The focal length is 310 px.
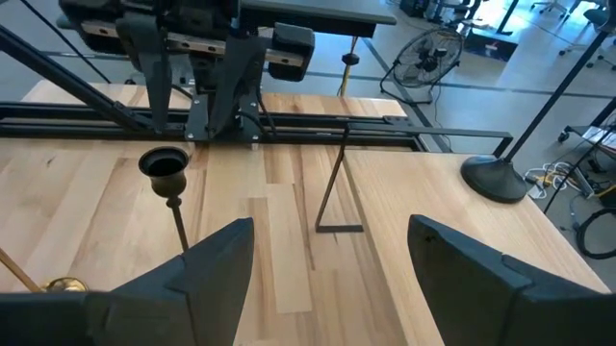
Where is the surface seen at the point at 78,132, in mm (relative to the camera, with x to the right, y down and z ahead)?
(-363, -66, 493)

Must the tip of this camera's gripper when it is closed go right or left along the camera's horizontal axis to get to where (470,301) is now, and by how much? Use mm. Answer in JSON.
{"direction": "right", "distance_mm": 29}

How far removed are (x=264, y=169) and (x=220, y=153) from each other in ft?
0.265

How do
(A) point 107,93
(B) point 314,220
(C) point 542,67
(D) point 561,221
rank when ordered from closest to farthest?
1. (B) point 314,220
2. (A) point 107,93
3. (D) point 561,221
4. (C) point 542,67

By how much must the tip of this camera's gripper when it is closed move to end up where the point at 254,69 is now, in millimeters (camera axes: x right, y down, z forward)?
(-54, -107, 157)

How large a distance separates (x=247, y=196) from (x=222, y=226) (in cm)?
6.3

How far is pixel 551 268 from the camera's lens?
266mm

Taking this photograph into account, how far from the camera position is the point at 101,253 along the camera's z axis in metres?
0.367

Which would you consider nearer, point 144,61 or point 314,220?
point 144,61

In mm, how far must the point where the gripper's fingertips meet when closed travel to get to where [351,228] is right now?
351

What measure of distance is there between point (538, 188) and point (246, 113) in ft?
6.839

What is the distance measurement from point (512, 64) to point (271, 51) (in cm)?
415.7

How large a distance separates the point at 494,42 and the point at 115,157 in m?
4.119

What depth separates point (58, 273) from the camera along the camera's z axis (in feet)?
1.123

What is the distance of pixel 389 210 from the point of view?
287mm

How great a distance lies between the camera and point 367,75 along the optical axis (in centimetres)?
271.7

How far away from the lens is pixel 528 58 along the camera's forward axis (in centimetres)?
370.4

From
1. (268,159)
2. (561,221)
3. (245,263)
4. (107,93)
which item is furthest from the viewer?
(561,221)

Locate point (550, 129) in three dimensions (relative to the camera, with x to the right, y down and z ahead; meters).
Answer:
(2.008, -0.362, 2.524)

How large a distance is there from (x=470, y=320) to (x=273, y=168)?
45.4cm

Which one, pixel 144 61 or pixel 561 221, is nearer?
pixel 144 61

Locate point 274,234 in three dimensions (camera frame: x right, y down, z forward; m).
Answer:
(-0.042, 0.083, 0.424)

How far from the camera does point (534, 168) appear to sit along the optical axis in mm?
2094

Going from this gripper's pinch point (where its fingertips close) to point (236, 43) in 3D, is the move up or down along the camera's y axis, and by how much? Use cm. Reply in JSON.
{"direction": "up", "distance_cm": 11.9}

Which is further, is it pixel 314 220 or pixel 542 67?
pixel 542 67

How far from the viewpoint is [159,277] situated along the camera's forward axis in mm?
61

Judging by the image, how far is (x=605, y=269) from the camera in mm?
1516
